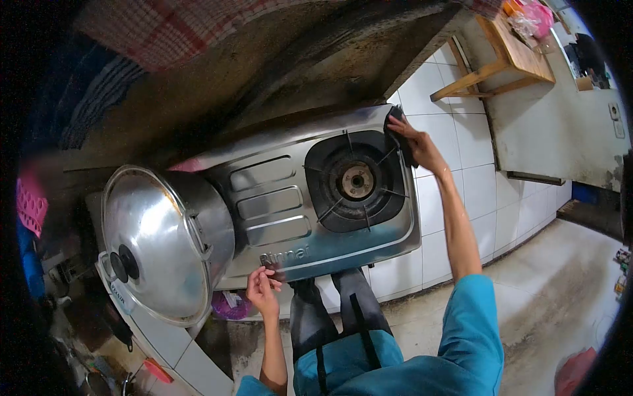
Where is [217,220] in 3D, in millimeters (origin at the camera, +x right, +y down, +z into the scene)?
(-207, 37, 340)

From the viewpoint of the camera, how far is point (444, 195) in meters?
0.376

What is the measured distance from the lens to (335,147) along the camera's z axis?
0.440 metres

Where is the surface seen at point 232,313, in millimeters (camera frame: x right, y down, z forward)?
(-612, 727, 1049)

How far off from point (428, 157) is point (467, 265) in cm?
23.9

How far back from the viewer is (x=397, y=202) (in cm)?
46.0

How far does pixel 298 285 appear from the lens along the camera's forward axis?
0.967 metres

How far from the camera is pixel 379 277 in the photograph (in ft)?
4.099

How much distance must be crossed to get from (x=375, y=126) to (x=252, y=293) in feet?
1.602

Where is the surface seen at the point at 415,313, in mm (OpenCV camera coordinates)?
(576, 738, 1087)

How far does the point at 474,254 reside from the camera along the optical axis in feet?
1.040

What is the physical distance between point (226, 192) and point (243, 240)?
0.417ft

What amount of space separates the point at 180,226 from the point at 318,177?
299 mm

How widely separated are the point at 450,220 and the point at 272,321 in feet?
1.473

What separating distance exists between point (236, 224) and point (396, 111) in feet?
1.544

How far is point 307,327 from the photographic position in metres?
0.627

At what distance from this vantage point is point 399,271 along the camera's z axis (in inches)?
48.56

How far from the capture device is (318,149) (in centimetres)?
43.6
